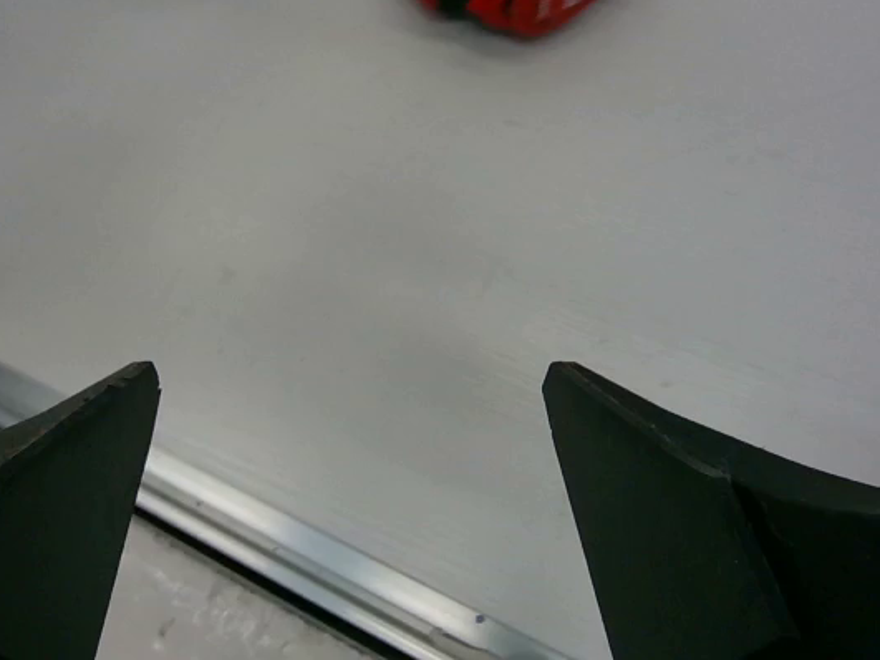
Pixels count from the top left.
1. Give me the depth of the metal rail at column 285, row 544. A rough figure will do.
36 cm
2. Please say if the metal rail at column 285, row 544 is on the left or right of the tool.
left
